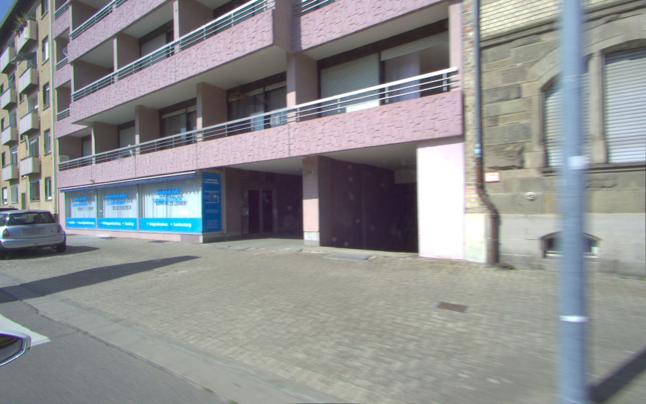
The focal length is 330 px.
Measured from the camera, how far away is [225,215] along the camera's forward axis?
1269 cm

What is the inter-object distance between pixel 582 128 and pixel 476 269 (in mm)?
4724

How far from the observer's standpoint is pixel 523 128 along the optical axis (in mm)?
6263

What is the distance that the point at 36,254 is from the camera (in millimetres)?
10411

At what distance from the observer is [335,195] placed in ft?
36.7

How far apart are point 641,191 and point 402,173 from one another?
9.68m

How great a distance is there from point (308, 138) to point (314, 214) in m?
2.39

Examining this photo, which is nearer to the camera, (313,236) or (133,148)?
(313,236)

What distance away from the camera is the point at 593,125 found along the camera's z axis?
7.17 feet

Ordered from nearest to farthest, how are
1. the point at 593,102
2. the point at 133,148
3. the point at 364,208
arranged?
the point at 593,102, the point at 364,208, the point at 133,148

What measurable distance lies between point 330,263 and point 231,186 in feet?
22.8

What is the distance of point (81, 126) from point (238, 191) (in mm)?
10896

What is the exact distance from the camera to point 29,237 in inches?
398

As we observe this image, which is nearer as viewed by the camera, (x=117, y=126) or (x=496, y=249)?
(x=496, y=249)

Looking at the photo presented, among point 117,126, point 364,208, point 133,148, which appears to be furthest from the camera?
point 117,126

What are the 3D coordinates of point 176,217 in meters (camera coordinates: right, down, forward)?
(-5.72, 0.35, 12.88)

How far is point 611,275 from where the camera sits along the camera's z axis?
554 cm

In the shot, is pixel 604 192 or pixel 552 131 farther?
pixel 552 131

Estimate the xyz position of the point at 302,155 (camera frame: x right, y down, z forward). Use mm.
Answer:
(-592, -1416, 9190)

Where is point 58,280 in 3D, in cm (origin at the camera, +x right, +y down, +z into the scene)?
(-568, 149, 708)

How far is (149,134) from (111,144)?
4.32m

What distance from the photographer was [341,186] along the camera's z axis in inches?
455

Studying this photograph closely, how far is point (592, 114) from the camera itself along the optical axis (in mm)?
2153
